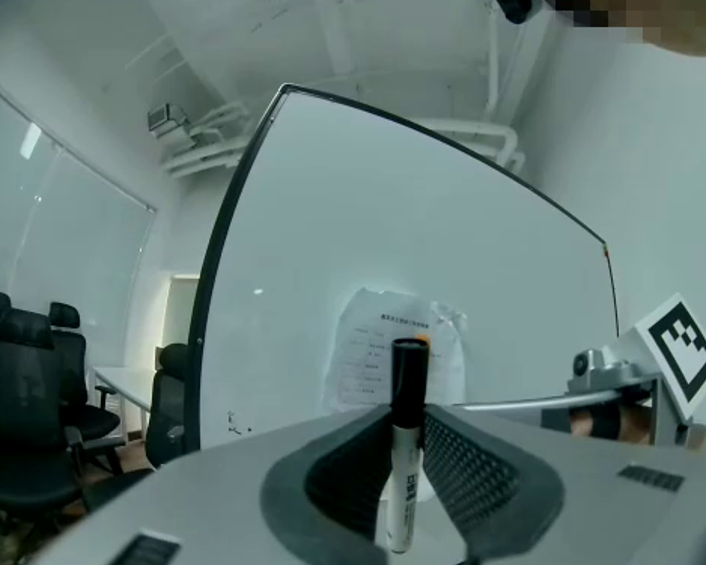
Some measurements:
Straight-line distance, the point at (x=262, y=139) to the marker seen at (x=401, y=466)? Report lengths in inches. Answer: 16.8 inches.
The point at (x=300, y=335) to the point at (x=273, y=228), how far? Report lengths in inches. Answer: 5.6 inches.
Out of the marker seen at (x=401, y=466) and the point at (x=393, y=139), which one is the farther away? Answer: The point at (x=393, y=139).
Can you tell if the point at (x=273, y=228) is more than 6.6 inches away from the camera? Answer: Yes.
